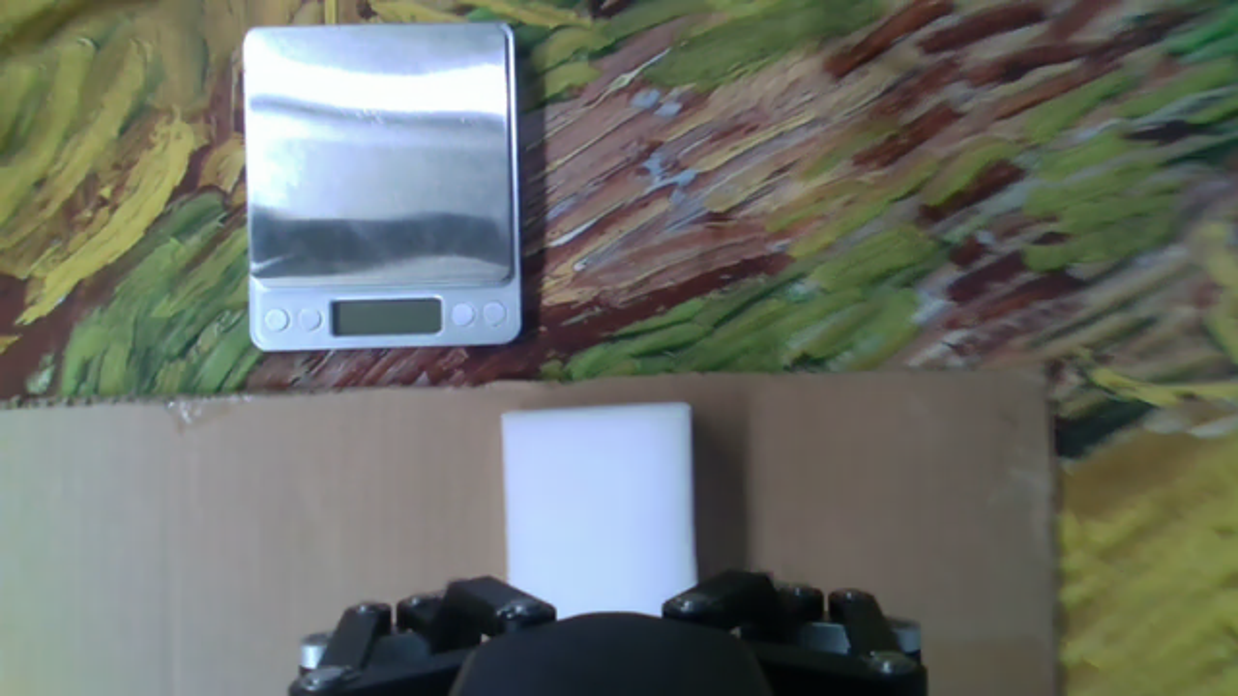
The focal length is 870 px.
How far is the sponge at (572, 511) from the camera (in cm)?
31.5
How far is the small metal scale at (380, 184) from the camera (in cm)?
33.3
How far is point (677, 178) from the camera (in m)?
0.35
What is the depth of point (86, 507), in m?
0.34
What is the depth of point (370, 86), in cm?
33.7
